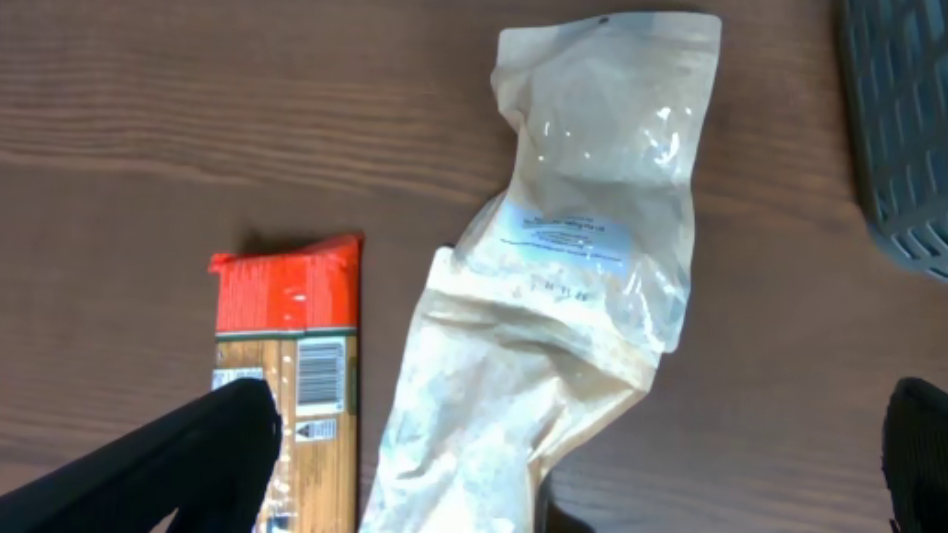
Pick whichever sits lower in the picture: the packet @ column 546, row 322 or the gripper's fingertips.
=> the gripper's fingertips
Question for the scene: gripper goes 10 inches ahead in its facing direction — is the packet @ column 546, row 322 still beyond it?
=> no
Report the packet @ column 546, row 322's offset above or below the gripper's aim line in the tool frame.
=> down: 5.9 inches
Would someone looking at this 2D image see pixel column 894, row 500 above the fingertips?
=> no
